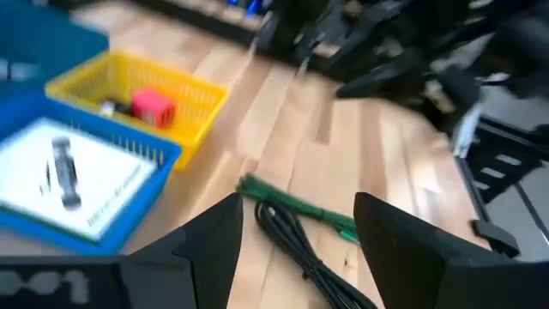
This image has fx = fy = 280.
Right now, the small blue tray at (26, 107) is 0.279m from the gripper tips.
